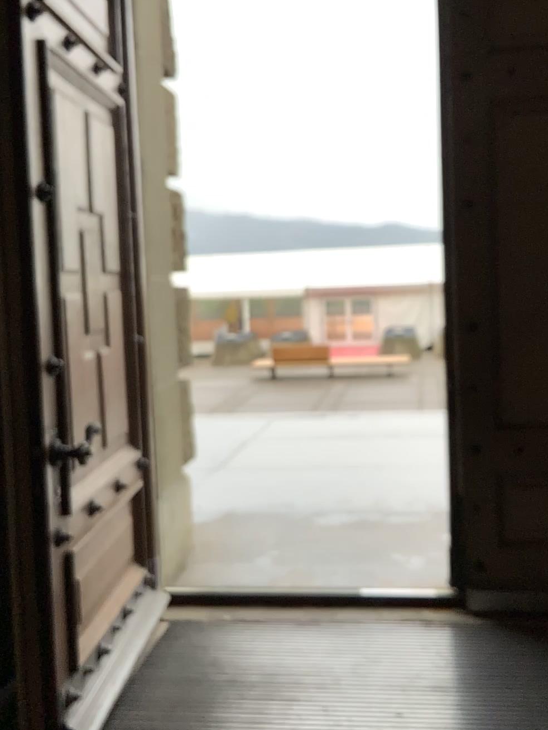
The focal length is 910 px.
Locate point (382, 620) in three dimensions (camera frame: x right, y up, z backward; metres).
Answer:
(0.46, -1.08, -3.84)

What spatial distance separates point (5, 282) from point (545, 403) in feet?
7.52

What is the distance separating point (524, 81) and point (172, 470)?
2.56 meters

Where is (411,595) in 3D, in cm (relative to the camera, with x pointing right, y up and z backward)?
(61, -102, -404)

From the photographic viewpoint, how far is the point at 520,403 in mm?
3817

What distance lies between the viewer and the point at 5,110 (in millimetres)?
2563

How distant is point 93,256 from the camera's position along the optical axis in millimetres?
3346

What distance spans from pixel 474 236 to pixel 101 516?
1896 mm

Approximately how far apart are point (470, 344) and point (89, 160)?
174 cm

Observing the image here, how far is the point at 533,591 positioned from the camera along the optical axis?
12.7 ft

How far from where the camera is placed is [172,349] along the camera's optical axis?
188 inches

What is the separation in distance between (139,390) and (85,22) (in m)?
1.51

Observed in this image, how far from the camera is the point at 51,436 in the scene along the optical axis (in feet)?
9.09

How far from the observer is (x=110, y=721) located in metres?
3.05

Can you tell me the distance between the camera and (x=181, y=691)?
325 cm

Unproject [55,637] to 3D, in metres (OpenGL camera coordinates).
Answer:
(-0.66, -0.82, -2.77)

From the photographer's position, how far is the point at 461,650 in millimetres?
3495
